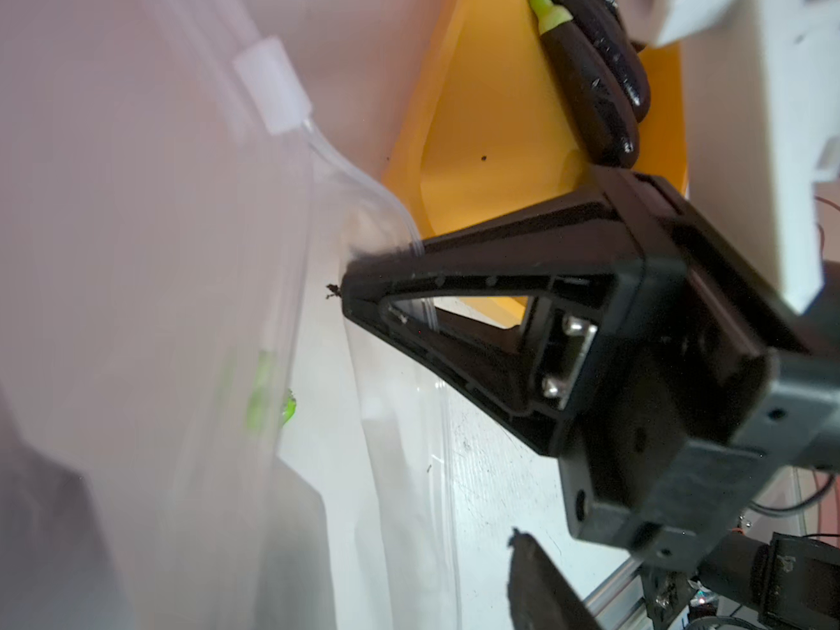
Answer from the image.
<question>What is the two-direction offset between the gripper axis and the bright green cap near column 551, row 13?</question>
<answer>0.124 meters right / 0.136 meters up</answer>
<question>What is the two-direction offset between the gripper axis and the dark eggplant near column 602, row 112?</question>
<answer>0.171 meters right / 0.067 meters up</answer>
<question>Tell me whether the jaws would still fall short of the dark eggplant near column 602, row 112 once pushed 0.61 meters along their axis. (yes/no)</question>
<answer>No</answer>
<question>Forward gap along the approach axis between gripper tips and the bright green cap near column 551, row 13?</question>
<answer>Approximately 0.360 meters</answer>
